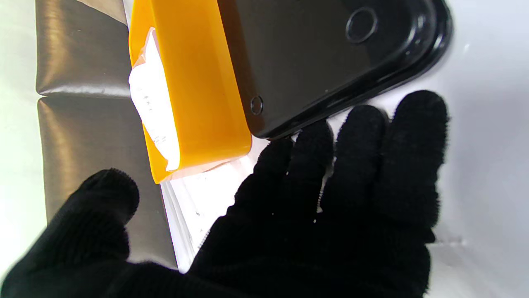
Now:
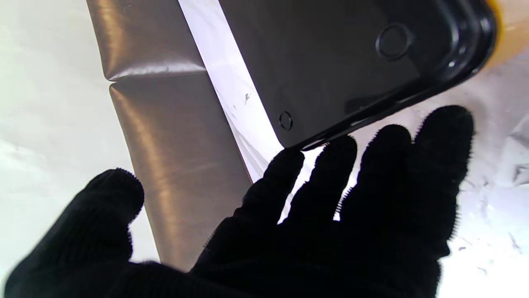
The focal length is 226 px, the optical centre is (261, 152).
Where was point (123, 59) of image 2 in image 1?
[60, 77]
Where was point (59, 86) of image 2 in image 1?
out of view
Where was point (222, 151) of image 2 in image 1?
[140, 172]
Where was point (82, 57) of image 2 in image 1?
[18, 69]
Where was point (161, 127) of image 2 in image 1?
[82, 142]
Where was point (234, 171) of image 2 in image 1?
[148, 191]
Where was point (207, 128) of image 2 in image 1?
[129, 149]
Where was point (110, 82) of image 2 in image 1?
[39, 96]
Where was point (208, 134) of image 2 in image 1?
[129, 155]
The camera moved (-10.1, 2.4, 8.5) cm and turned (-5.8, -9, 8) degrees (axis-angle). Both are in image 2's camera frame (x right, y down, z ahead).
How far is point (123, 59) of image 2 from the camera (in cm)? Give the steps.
In image 1: (60, 77)
Lens distortion: small
With the camera's turn undone = (60, 77) rotated by (5.8, 9, -8) degrees = (103, 86)
Parallax in y = 86 - 59 = 27 px
Pixels from centre = 86 - 152 = -66 px
Depth = (focal length · move down - pixels from centre · move ahead) / parallax = (226 · 2.4 - (-66) · 8.5) / 27 = (542.4 - (-561)) / 27 = 1103.4 / 27 = 40.9 cm
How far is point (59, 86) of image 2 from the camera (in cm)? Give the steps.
In image 1: out of view, so can't triangulate
Depth ≈ 35.0 cm
